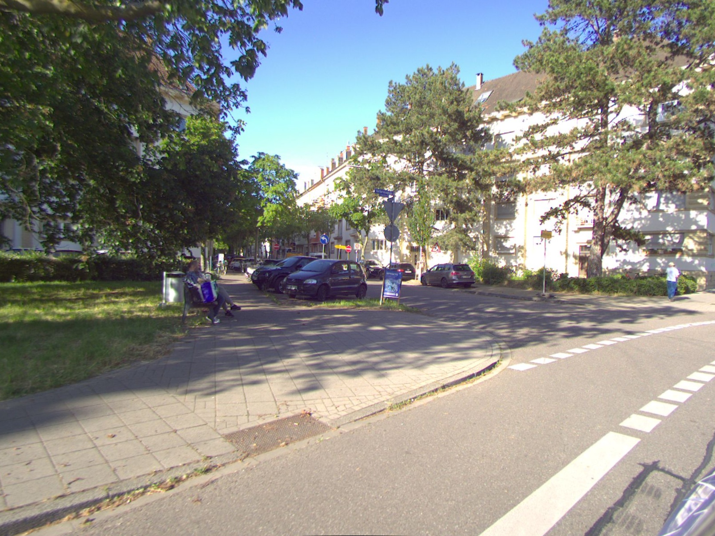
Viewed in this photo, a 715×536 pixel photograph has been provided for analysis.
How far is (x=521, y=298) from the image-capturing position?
20312 millimetres

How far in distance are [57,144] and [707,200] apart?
3689cm

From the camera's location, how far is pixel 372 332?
28.8 ft

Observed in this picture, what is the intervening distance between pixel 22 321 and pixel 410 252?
43.6 m

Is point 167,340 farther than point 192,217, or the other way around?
point 192,217

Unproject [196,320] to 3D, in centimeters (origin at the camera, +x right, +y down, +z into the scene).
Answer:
(-319, 100, 878)

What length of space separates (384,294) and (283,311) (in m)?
4.39

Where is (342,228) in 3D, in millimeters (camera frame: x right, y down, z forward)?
(-2111, -5394, 63062)

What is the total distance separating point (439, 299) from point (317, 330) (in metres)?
10.2

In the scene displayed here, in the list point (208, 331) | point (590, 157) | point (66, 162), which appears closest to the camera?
point (208, 331)

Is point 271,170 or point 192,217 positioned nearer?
point 192,217

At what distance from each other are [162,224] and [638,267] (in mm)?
33246

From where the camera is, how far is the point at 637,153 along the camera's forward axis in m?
19.5

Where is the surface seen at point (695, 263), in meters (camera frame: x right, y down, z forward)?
(23.46, -0.32, 30.81)

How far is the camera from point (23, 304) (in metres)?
11.3

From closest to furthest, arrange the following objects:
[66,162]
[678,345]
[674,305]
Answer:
[678,345], [66,162], [674,305]

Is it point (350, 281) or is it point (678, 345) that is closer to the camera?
point (678, 345)

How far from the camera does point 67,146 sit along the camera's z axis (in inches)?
385

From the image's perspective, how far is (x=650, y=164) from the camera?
75.1ft

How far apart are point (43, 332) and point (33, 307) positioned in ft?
12.1

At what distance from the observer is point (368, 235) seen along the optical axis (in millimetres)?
44679

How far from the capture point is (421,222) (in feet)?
103

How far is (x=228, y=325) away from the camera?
340 inches
